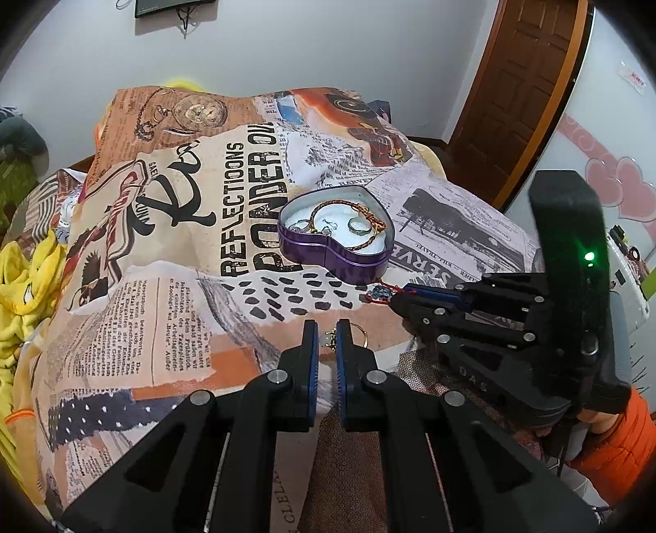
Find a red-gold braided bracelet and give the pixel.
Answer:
(374,221)

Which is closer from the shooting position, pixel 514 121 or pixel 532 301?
pixel 532 301

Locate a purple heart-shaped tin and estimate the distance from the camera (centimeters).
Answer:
(328, 256), 20.6 centimeters

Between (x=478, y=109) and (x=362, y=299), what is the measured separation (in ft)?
7.00

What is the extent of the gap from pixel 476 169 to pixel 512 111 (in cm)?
60.9

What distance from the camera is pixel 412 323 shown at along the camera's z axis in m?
0.17

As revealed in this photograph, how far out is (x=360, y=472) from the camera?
99 mm

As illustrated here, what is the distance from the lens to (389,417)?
0.06 m

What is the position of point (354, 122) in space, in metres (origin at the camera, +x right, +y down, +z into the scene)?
(0.064, -0.358, 0.565)

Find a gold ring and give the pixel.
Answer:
(359, 333)

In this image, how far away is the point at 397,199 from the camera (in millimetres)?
291

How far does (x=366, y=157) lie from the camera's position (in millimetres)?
371

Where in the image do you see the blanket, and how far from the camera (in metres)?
(197, 229), 0.210 metres

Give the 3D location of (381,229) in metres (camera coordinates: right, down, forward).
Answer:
(0.046, -0.030, 0.216)

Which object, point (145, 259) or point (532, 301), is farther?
point (145, 259)

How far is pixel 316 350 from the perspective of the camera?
0.10 m

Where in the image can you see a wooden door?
[525, 74]

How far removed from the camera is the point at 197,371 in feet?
0.37

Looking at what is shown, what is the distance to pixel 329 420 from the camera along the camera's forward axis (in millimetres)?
114

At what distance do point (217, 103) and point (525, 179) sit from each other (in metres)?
1.29

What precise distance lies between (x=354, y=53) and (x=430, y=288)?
5.090 ft

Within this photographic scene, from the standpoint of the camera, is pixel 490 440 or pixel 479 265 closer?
pixel 490 440
